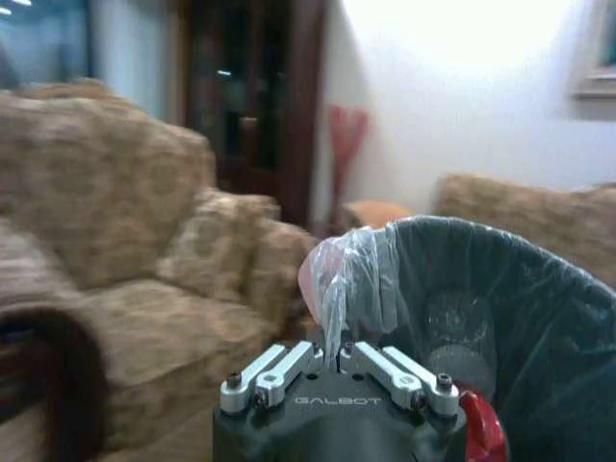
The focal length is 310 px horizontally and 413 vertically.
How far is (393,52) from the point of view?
2426mm

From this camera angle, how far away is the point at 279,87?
2538mm

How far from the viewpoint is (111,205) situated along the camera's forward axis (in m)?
1.276

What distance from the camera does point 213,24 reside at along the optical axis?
2961mm

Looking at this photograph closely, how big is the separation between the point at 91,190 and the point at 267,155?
1559 mm

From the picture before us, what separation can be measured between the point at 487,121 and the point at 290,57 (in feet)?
4.855

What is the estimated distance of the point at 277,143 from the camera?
8.455ft

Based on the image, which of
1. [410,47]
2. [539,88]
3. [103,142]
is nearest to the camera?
[103,142]

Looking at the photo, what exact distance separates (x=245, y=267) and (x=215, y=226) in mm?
196

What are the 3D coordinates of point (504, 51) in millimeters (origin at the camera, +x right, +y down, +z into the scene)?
(1248, -884, 2010)

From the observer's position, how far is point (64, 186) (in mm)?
1142

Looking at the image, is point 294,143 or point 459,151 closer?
point 459,151

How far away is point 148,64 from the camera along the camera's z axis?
3210 mm

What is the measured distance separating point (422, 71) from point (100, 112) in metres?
2.048

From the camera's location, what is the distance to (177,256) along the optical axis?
1378mm

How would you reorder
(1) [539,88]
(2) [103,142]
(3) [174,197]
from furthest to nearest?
(1) [539,88] → (3) [174,197] → (2) [103,142]

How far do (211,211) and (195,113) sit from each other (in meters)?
2.112

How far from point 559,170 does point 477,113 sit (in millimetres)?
554

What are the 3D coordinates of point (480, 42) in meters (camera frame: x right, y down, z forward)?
(1.132, -0.960, 2.084)

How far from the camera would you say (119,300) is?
1135 millimetres

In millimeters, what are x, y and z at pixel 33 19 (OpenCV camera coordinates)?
(-2244, -1288, 2507)

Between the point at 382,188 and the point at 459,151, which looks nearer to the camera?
the point at 459,151

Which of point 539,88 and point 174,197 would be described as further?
point 539,88
